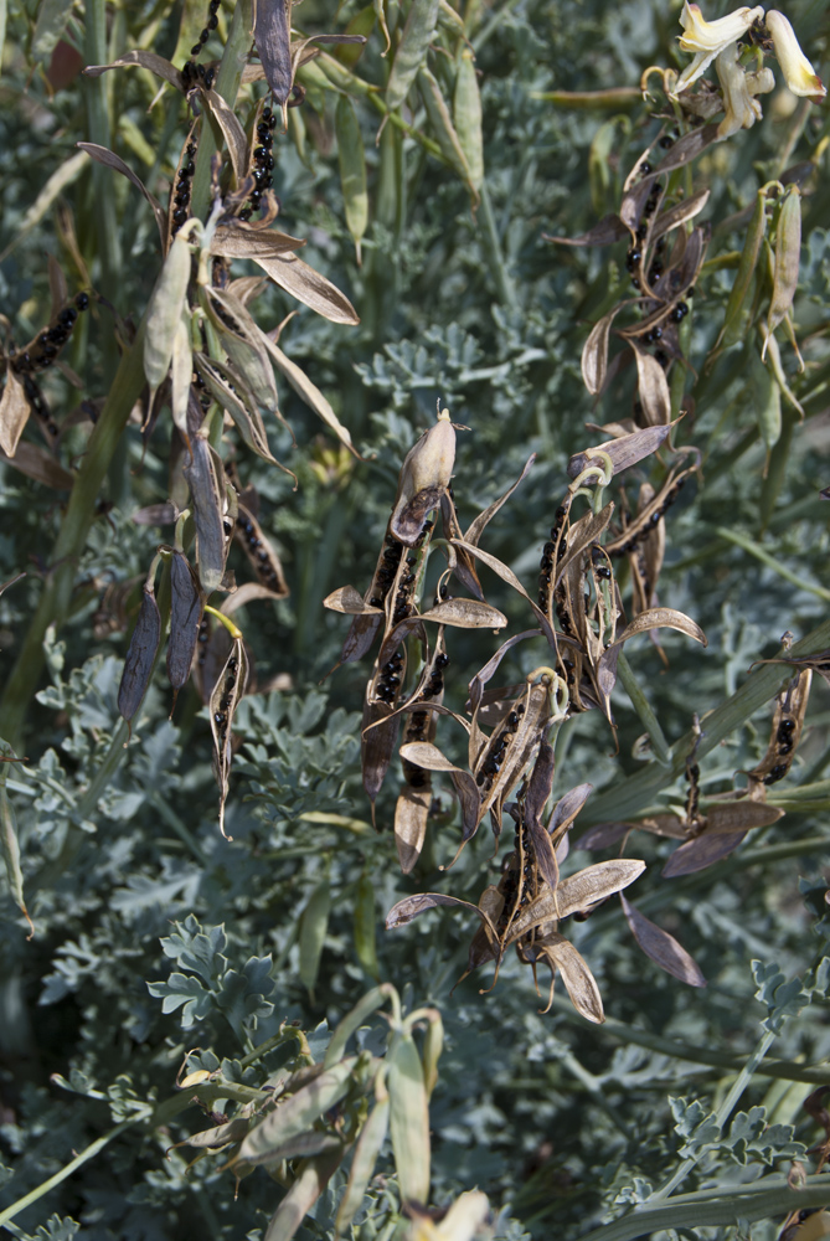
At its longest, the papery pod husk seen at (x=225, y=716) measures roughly 0.026 metres.
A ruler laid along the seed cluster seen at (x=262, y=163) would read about 0.014 metres.
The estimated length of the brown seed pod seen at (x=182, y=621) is 0.021 metres.
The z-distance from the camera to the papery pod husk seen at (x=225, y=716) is 0.208 metres.
